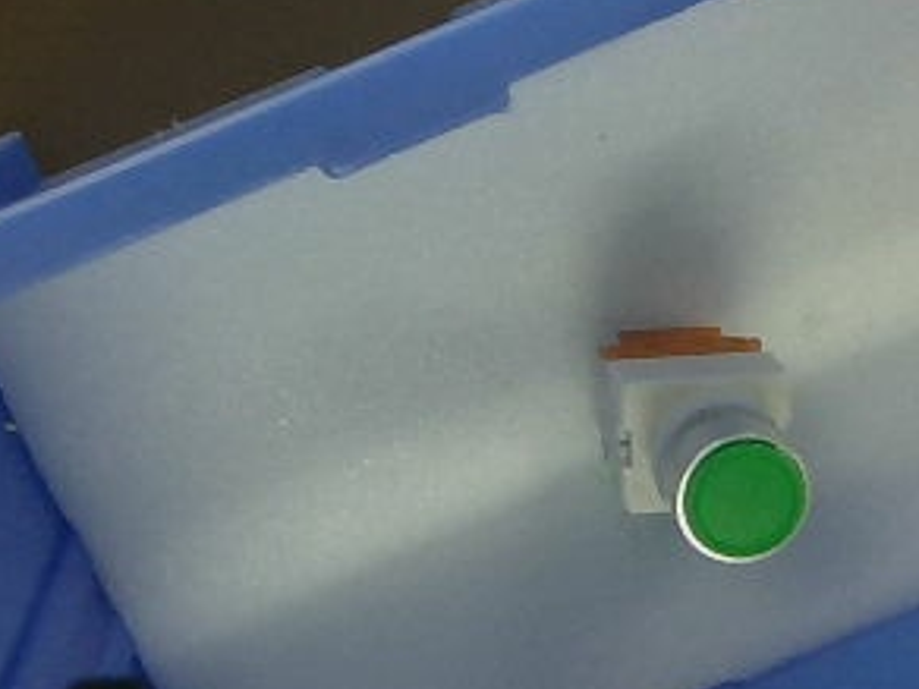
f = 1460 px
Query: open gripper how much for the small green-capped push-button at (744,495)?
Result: 30 millimeters
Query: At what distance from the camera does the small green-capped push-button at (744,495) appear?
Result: 332 millimeters
